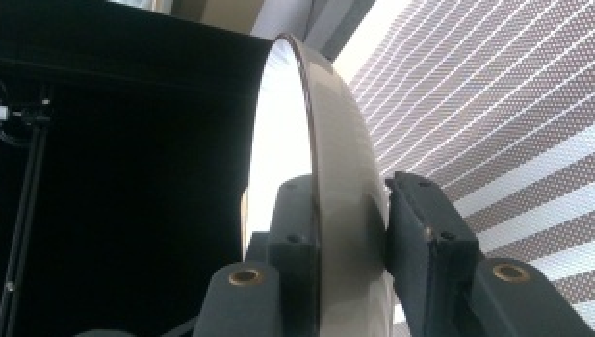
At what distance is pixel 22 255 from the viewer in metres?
1.200

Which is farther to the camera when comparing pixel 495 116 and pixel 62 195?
pixel 62 195

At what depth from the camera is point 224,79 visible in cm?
156.0

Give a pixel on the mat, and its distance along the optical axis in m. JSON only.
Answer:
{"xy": [586, 91], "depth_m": 0.177}

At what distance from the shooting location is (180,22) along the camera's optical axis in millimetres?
1448

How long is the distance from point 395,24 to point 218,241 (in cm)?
127.4

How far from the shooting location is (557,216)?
0.608 ft

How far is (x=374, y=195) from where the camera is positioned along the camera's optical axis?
0.102 m

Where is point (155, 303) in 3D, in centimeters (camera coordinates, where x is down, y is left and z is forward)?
(42.7, 45.0, 133.6)

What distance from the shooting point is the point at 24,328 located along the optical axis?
1.149 meters

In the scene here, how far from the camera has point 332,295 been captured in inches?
3.29

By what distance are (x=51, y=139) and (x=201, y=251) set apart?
589mm

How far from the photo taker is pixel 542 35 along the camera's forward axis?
200 millimetres

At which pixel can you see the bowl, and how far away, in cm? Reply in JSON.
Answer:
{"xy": [343, 129], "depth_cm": 10.6}

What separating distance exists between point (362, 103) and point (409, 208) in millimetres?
279

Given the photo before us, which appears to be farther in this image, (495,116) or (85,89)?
(85,89)

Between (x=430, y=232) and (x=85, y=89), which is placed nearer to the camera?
(x=430, y=232)

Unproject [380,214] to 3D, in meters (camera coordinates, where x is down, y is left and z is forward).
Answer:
(0.011, -0.021, 0.103)

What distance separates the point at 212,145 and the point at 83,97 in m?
0.442
